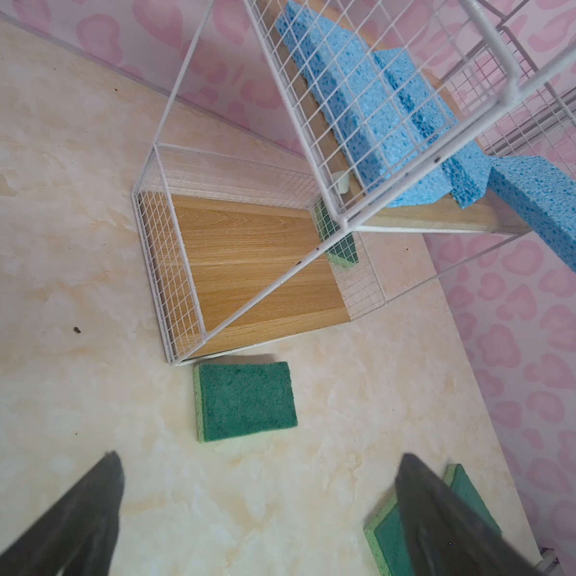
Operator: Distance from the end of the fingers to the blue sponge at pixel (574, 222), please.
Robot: 29.6 cm.
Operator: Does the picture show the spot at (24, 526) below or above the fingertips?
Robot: Below.
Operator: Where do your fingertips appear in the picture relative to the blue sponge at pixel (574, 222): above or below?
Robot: Below.
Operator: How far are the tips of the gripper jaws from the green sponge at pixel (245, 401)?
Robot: 25.2 cm.
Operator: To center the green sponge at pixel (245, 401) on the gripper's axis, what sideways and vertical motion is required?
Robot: Left 1.5 cm, then down 16.6 cm.
